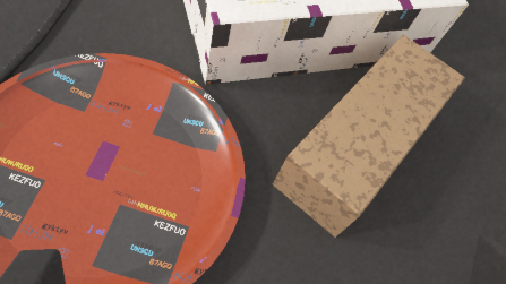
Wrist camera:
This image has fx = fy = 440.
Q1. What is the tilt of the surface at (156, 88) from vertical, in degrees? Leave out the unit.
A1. 65

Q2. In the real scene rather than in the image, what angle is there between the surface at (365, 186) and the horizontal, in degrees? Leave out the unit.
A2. 0

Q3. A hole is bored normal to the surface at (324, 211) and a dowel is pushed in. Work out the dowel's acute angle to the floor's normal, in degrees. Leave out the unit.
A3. 90

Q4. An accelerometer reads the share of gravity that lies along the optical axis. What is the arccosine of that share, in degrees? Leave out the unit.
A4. 31

